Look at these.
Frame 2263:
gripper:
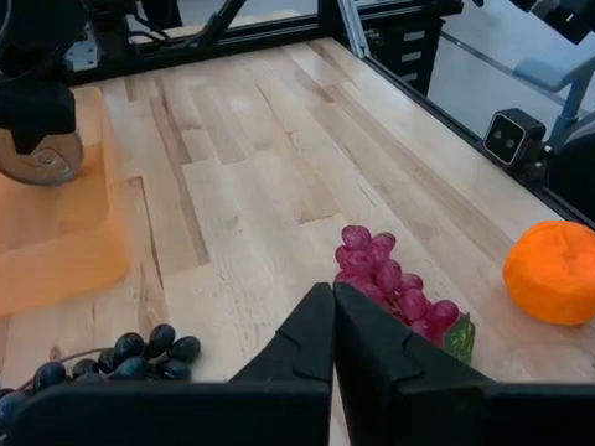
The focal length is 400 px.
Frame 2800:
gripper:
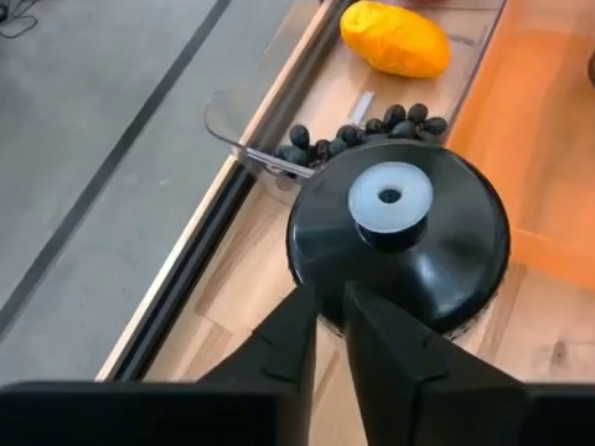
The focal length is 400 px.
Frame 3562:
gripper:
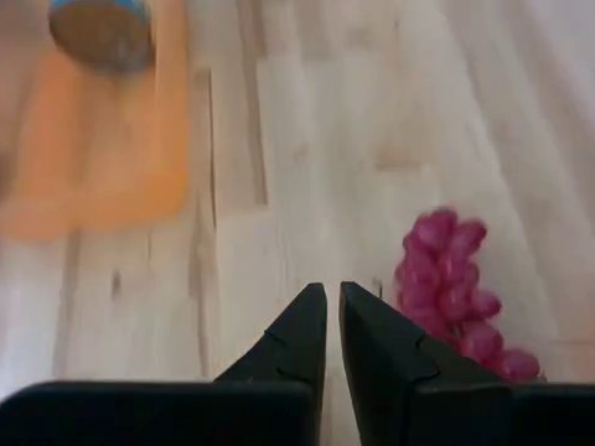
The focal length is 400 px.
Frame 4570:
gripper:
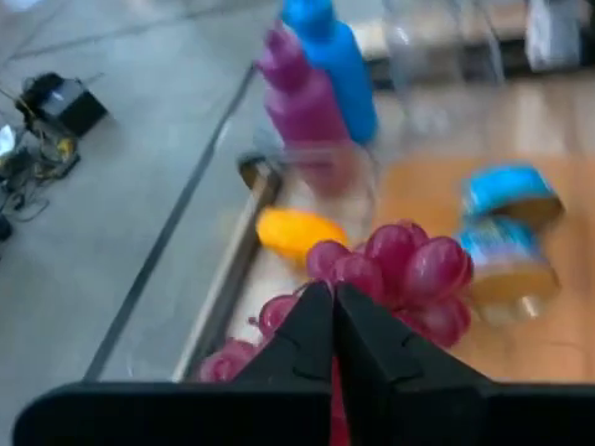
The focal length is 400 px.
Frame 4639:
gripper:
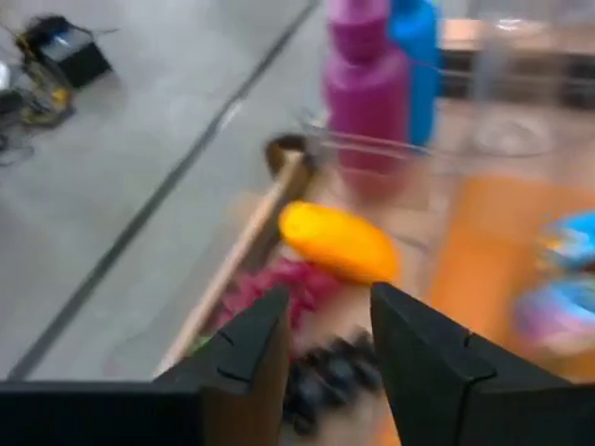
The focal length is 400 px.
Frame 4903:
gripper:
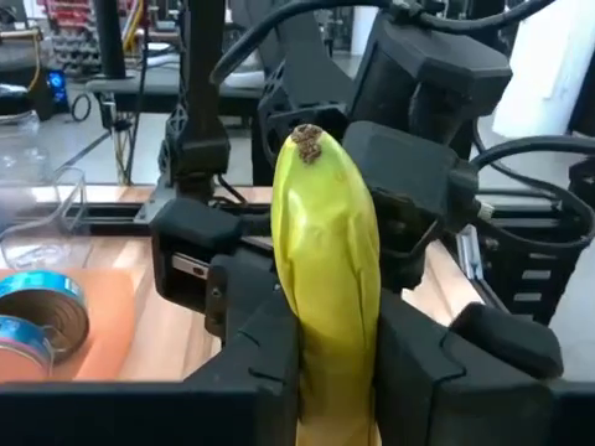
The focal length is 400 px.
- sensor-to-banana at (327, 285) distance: 3 in.
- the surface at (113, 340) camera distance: 13 in.
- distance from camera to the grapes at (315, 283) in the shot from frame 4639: 14 in.
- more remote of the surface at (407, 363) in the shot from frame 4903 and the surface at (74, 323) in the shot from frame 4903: The surface at (74, 323) in the shot from frame 4903.
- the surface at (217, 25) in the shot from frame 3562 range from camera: 16 in.
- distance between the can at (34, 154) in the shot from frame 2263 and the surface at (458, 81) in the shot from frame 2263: 100 in.
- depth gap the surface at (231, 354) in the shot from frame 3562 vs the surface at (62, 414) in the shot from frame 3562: 10 in.
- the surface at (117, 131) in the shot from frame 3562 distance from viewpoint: 15 in.
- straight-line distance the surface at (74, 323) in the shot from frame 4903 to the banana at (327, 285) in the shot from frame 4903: 14 in.
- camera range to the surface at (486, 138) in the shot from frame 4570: 18 in.
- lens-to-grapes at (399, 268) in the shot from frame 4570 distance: 5 in.
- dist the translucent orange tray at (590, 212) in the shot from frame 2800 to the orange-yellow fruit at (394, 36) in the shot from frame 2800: 9 in.
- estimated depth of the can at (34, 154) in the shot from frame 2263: 16 in.
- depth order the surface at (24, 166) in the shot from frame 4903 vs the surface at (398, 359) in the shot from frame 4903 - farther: The surface at (24, 166) in the shot from frame 4903.
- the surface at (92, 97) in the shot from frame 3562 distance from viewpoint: 16 in.
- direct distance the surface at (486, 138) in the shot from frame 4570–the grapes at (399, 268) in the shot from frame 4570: 15 in.
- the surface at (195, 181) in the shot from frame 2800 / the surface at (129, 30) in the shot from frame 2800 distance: 42 in.
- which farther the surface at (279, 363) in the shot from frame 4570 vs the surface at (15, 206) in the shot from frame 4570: The surface at (15, 206) in the shot from frame 4570.
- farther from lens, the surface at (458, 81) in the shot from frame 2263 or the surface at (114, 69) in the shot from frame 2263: The surface at (458, 81) in the shot from frame 2263.
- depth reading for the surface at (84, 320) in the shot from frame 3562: 12 in.
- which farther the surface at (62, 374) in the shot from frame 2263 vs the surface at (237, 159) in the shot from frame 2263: The surface at (237, 159) in the shot from frame 2263.
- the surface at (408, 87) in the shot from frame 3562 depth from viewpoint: 13 in.
